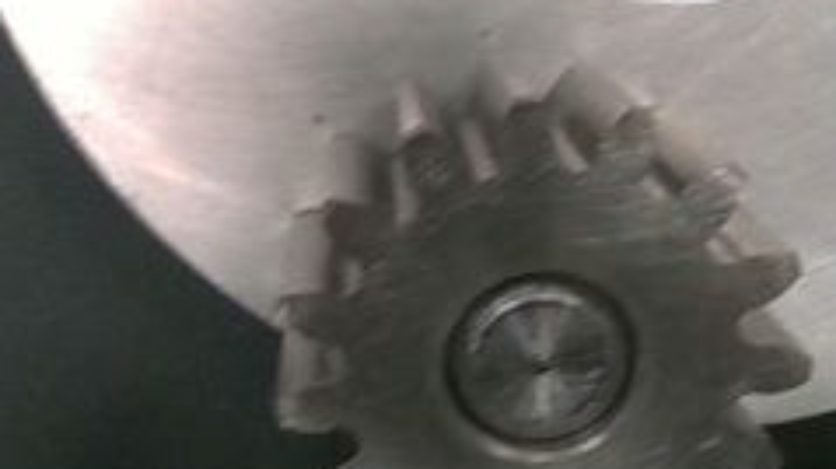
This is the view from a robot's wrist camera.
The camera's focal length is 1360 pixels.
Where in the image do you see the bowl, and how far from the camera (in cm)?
I can't spot any bowl.
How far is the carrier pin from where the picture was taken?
It's about 10.3 cm away.
